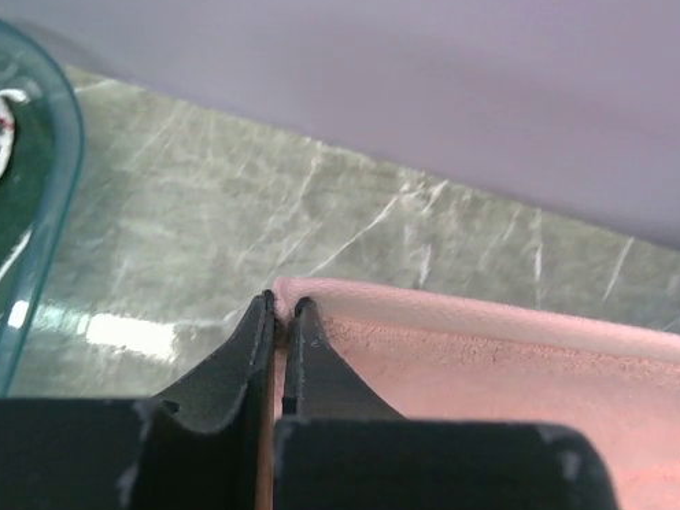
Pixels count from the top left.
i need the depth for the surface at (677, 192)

38.3 centimetres

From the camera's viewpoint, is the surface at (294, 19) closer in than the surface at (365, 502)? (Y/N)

N

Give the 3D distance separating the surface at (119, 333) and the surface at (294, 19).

23.0 centimetres

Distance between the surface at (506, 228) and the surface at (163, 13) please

30.3 centimetres

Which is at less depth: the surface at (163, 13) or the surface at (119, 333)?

the surface at (163, 13)

